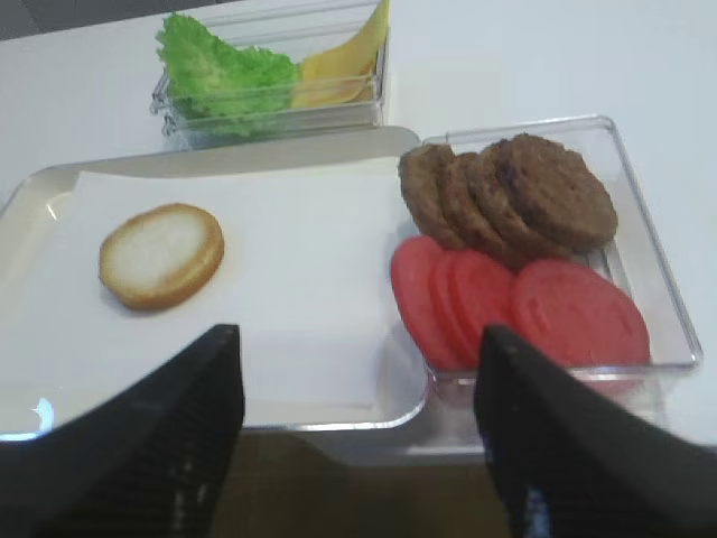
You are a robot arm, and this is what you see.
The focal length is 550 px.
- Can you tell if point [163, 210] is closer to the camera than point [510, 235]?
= No.
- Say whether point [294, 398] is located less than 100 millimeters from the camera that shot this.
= No.
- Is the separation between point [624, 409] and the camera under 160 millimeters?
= Yes.
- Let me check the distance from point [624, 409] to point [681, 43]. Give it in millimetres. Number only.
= 529
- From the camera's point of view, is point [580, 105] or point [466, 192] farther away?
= point [580, 105]
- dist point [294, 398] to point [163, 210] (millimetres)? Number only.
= 204
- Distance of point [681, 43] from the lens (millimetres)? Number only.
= 497
